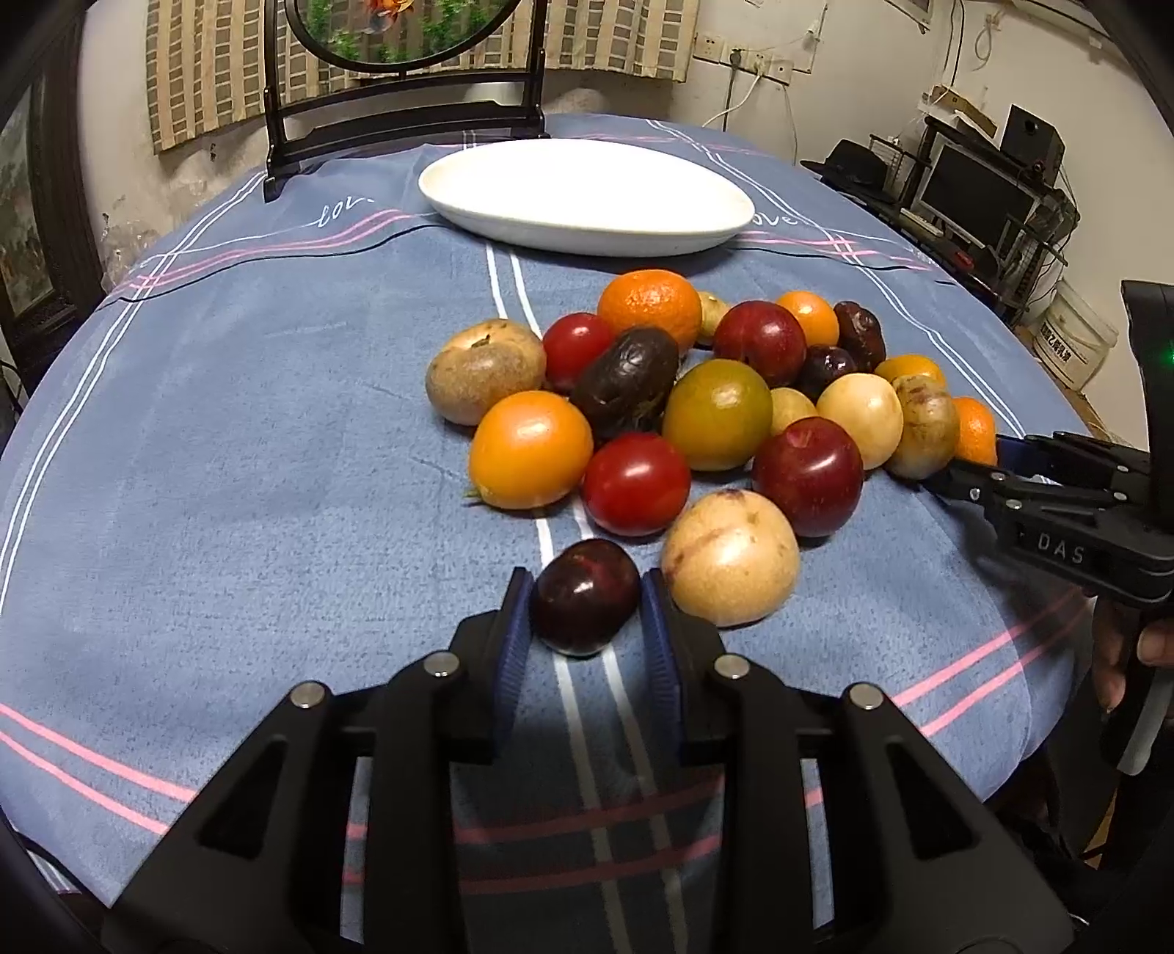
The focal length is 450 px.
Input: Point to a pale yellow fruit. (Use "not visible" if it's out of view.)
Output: (731, 560)
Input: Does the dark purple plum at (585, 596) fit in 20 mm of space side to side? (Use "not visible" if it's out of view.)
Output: No.
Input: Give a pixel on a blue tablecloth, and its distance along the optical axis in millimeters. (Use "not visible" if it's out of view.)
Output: (221, 456), 141 mm
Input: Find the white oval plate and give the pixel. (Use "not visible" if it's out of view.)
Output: (588, 195)
